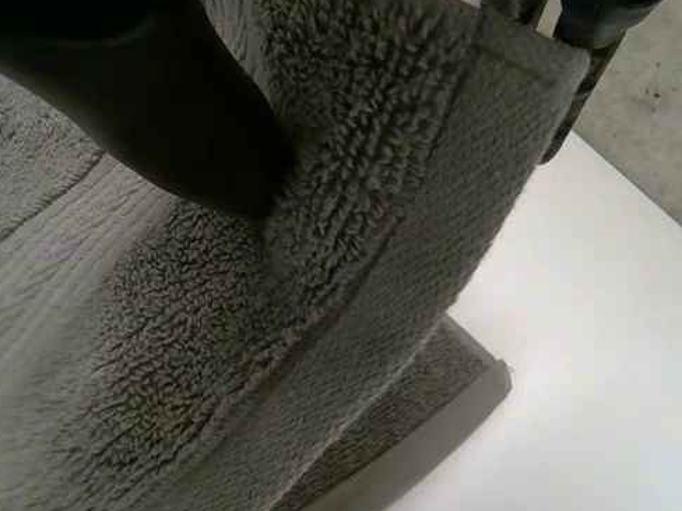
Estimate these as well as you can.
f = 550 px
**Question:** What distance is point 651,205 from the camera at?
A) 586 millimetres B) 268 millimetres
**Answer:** A

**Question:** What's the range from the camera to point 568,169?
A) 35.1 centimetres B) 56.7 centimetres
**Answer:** B

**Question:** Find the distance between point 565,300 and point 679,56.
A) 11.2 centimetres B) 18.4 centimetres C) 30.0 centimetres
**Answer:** C

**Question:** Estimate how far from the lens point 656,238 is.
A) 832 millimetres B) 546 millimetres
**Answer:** B

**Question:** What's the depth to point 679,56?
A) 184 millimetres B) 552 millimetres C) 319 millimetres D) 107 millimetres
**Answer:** B

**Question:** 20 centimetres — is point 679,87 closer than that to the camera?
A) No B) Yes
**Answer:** A

